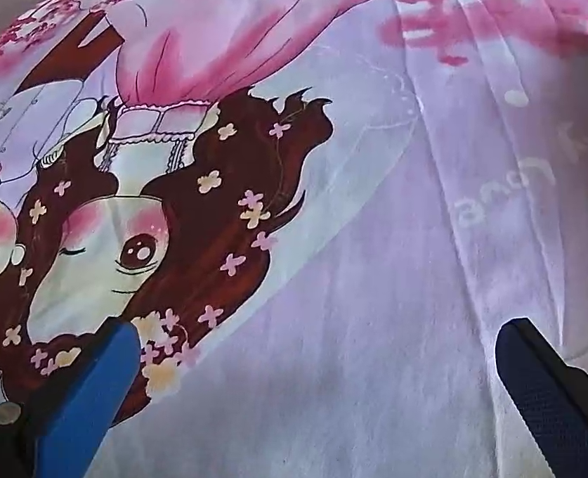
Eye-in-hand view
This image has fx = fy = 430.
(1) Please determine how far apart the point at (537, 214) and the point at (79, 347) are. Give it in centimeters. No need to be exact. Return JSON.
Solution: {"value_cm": 21}
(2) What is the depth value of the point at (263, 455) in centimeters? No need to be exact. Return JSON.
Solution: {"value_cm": 14}
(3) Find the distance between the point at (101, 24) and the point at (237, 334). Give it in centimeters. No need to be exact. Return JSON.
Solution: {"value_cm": 30}
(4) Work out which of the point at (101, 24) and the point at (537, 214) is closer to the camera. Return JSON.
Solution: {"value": "point at (537, 214)"}
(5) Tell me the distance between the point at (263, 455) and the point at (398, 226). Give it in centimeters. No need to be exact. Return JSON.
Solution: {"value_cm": 10}
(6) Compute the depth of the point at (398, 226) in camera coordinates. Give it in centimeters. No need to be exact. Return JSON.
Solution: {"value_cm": 17}
